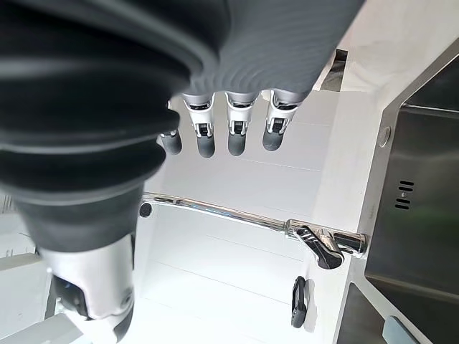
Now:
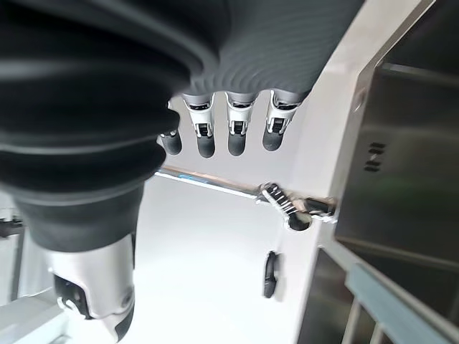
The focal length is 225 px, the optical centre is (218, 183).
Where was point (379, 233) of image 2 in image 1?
[413, 271]
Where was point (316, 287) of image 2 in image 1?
[349, 323]
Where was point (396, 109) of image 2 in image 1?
[425, 147]
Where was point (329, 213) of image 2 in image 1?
[359, 250]
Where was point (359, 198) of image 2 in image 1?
[390, 235]
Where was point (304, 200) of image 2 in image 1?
[333, 236]
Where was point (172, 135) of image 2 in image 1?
on the gripper
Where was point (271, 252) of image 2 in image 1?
[299, 278]
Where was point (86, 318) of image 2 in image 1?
on the gripper
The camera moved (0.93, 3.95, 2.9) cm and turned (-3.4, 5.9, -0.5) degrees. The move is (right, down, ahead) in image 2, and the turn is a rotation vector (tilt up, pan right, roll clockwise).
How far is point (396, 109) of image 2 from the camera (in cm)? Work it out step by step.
Match in image 1: (425, 147)
Lens distortion: small
Without the rotation = (425, 147) rotated by (3.4, -5.9, 0.5) degrees = (388, 138)
Shift in y = 138 - 109 = 29 px
Pixels from centre = 138 - 183 = -45 px
Depth = (focal length · move down - pixels from centre · move ahead) / shift = (225 · 3.95 - (-45) · 2.9) / 29 = (888.75 - (-130.5)) / 29 = 1019.25 / 29 = 35.1 cm
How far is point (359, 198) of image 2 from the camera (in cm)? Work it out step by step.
Match in image 1: (390, 235)
Lens distortion: small
Without the rotation = (390, 235) rotated by (3.4, -5.9, 0.5) degrees = (354, 219)
Shift in y = 219 - 198 = 21 px
Pixels from centre = 219 - 183 = 36 px
Depth = (focal length · move down - pixels from centre · move ahead) / shift = (225 · 3.95 - 36 · 2.9) / 21 = (888.75 - 104.4) / 21 = 784.35 / 21 = 37.4 cm
